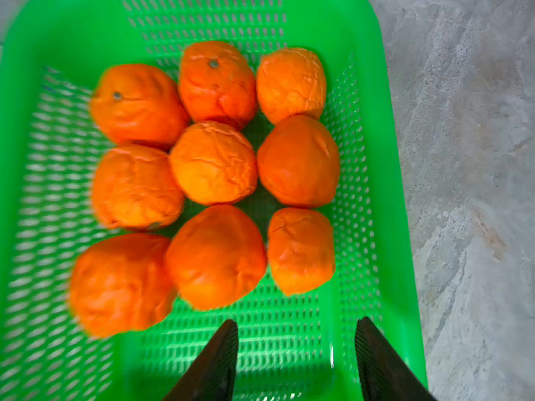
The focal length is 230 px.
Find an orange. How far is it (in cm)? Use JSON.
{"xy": [216, 259], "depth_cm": 16.2}
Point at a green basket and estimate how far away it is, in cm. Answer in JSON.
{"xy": [32, 359], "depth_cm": 15.7}
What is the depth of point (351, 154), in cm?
18.7
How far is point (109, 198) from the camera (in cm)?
17.4
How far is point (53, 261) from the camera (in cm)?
17.4
